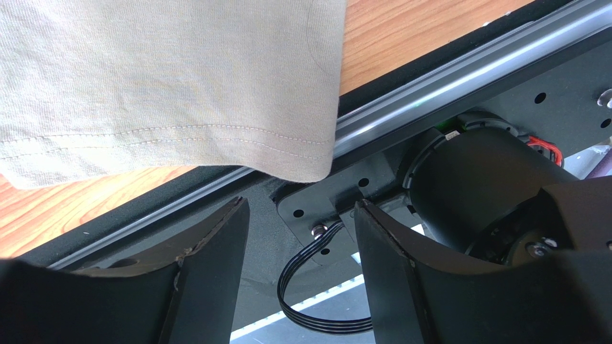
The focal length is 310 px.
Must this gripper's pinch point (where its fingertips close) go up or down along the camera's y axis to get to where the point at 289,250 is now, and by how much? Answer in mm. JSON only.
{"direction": "down", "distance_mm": 34}

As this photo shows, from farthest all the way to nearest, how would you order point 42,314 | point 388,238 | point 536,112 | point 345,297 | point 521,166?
point 345,297, point 536,112, point 521,166, point 388,238, point 42,314

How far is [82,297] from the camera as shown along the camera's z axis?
4.5 cm

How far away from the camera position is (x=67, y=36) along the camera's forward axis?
0.377 feet

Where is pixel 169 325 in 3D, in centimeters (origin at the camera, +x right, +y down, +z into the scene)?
(-2.8, 3.3, 6.5)

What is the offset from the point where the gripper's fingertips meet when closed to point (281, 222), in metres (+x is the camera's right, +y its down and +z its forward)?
(-0.012, 0.014, 0.038)

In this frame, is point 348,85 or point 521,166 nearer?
point 521,166

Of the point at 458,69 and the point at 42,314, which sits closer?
the point at 42,314

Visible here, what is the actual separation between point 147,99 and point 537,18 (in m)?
0.190

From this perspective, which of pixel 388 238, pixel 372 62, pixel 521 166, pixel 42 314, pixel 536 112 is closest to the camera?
pixel 42 314

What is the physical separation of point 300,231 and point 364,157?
61mm

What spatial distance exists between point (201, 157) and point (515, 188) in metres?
0.137

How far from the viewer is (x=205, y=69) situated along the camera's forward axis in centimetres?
13.1

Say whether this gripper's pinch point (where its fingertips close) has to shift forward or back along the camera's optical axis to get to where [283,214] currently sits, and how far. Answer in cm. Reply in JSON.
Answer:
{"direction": "forward", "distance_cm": 3.0}

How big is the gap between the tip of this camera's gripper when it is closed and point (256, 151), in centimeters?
3.5

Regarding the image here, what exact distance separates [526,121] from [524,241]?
115 mm

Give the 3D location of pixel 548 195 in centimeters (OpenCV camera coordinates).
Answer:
(7.3, 0.7, 9.1)

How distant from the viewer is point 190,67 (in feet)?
0.424

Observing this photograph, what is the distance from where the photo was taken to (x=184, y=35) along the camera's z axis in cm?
12.2

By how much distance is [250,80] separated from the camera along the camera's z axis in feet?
0.450

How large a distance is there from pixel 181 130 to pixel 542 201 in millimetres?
143

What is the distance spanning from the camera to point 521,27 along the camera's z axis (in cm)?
15.1

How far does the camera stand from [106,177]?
15.1 cm

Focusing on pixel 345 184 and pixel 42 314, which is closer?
pixel 42 314

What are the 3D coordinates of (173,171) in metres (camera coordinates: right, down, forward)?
(-0.065, 0.000, 0.156)

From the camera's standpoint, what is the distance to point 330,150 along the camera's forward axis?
0.160m
